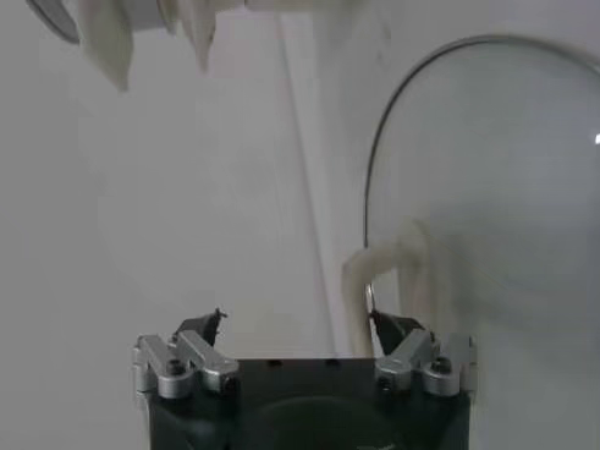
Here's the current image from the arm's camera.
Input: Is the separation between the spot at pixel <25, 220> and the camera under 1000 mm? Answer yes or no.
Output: Yes
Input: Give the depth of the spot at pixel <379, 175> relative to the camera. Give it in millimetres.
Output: The camera is 334 mm from the spot at pixel <379, 175>.
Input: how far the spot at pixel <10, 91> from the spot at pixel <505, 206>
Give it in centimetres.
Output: ~59.0 cm
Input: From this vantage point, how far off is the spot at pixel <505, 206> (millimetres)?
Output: The depth is 201 mm.
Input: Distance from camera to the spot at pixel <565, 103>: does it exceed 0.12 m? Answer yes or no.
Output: Yes
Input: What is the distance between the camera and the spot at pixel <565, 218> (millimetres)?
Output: Roughly 170 mm.
